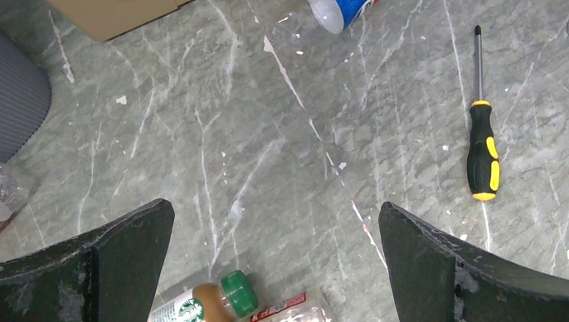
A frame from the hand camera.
[INFO] the point at x=156, y=33-the point at x=471, y=137 closer to camera: The point at x=471, y=137.
[INFO] Euclidean the point at x=499, y=316–the point at x=177, y=112: 38 centimeters.
[INFO] distance from camera to the point at x=280, y=216: 37 centimeters.
[INFO] the point at x=224, y=183 behind the point at x=499, y=316 (depth): 32 centimeters.
[INFO] the point at x=177, y=112 camera depth: 40 centimeters.
[INFO] the point at x=124, y=105 depth (from camera): 41 centimeters.
[INFO] spatial distance the point at x=471, y=137 to the point at x=224, y=183: 26 centimeters.
